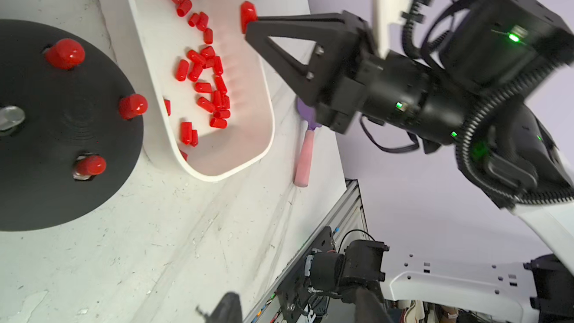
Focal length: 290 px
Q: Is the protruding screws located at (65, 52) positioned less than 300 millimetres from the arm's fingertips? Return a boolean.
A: true
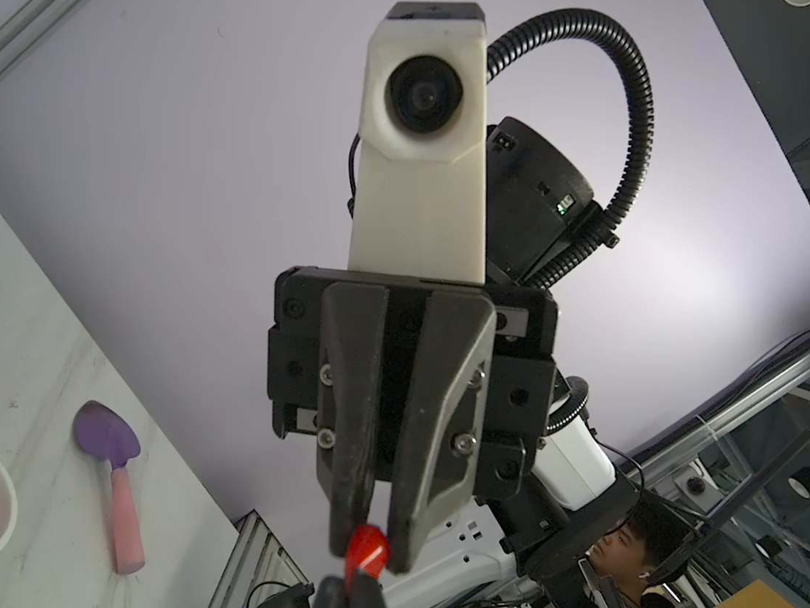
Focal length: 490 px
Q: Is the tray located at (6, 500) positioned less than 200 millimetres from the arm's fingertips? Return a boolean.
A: false
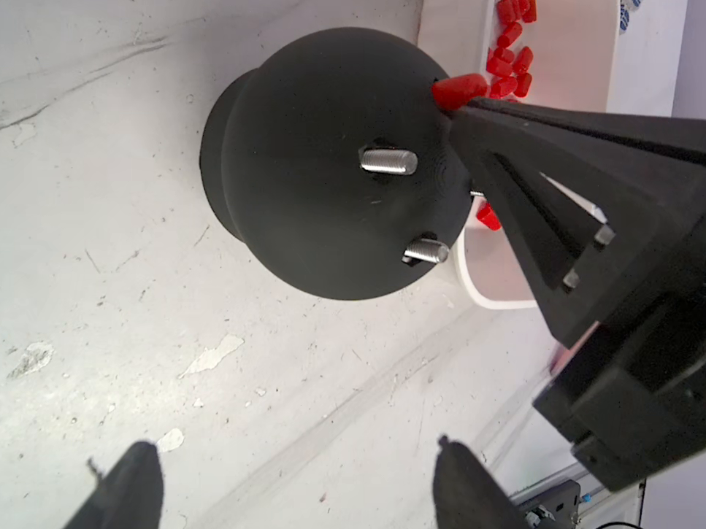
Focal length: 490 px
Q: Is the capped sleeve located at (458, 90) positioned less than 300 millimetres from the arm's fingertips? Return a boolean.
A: true
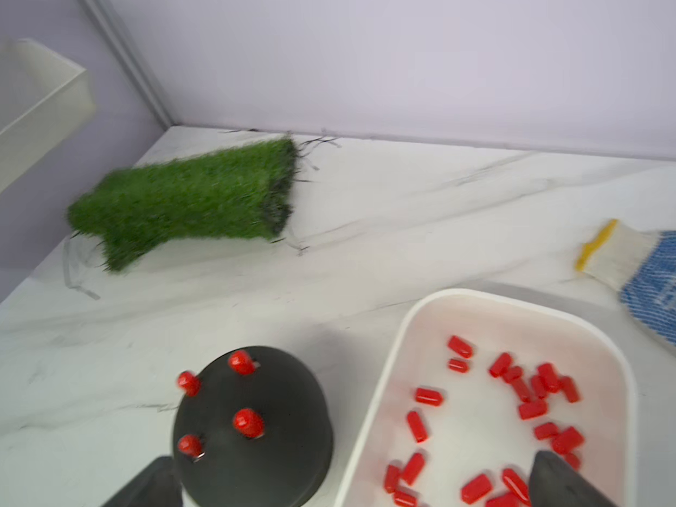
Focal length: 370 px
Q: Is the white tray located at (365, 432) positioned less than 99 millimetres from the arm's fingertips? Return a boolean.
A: false
